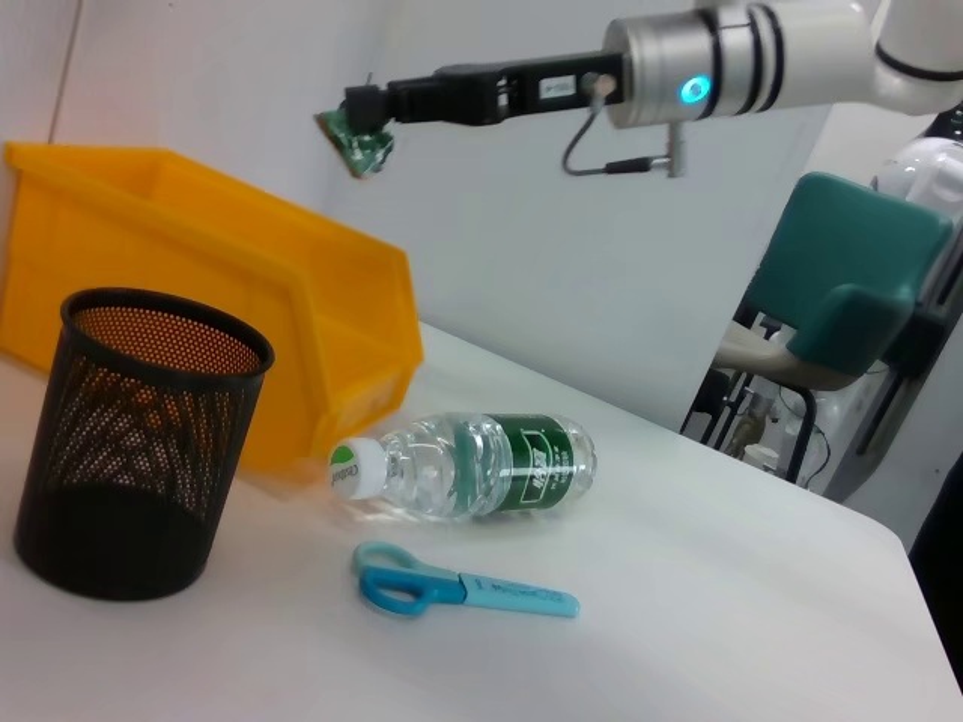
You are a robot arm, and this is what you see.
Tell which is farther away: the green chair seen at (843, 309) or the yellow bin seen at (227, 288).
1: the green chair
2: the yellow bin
1

